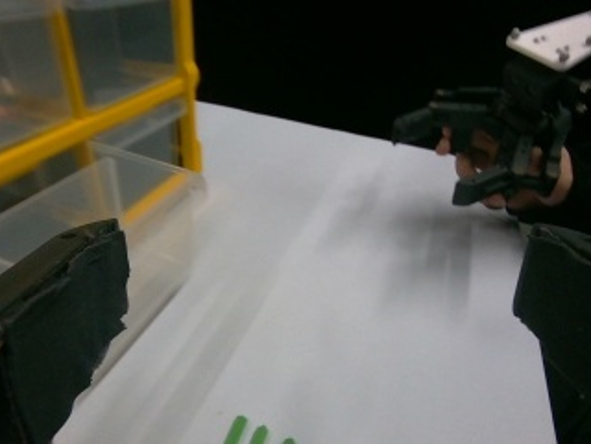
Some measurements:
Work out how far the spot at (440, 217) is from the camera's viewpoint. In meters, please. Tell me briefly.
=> Roughly 0.437 m from the viewpoint.
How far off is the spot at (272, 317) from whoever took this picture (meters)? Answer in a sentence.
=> The camera is 0.303 m from the spot at (272, 317).
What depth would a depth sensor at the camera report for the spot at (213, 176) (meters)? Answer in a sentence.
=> The spot at (213, 176) sits about 0.463 m away.
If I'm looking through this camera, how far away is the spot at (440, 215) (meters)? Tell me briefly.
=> 0.440 m or so.
